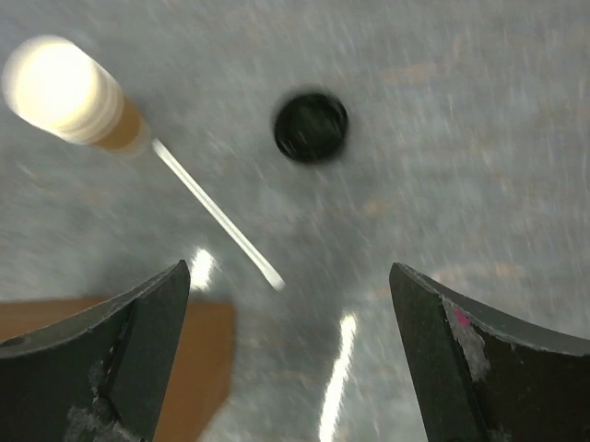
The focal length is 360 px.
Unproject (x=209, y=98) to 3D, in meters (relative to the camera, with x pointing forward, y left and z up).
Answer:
(0.468, 0.109, 0.160)

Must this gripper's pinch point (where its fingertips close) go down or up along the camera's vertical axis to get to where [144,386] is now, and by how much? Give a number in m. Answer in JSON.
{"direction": "down", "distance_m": 0.028}

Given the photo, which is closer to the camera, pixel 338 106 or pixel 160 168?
pixel 338 106

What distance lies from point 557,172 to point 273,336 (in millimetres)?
381

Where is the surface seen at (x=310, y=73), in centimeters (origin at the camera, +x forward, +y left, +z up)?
(45.9, -2.2, 19.0)

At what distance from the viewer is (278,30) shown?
471 mm

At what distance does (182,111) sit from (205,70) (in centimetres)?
6.3

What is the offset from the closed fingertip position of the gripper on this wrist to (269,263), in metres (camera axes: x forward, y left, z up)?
(0.282, 0.026, -0.030)

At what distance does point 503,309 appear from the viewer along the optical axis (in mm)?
399

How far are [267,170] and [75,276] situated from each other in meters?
0.280

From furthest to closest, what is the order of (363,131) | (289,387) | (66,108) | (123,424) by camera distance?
(363,131)
(289,387)
(66,108)
(123,424)

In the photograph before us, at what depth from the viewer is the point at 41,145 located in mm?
484

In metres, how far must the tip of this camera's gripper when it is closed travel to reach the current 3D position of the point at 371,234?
0.291

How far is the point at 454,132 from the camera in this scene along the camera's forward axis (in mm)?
431

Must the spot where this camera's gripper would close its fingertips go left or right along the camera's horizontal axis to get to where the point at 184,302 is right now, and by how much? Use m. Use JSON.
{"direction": "left", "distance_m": 0.042}

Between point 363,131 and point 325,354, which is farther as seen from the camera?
point 363,131

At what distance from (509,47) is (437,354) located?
0.475m

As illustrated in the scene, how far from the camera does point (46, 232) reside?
46.7cm

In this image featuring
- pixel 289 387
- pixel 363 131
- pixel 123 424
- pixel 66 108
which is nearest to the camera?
pixel 123 424

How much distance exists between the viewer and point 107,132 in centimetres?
40.4

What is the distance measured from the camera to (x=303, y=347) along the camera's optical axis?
0.415 m

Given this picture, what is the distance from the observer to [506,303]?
1.311 ft

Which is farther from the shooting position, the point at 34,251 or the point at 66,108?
the point at 34,251

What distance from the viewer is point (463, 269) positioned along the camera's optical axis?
16.11 inches

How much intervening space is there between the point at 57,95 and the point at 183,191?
0.543 ft

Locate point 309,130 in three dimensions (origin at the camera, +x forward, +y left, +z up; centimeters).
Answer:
(43.2, -1.9, 11.0)

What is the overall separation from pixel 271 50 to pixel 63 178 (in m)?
0.324
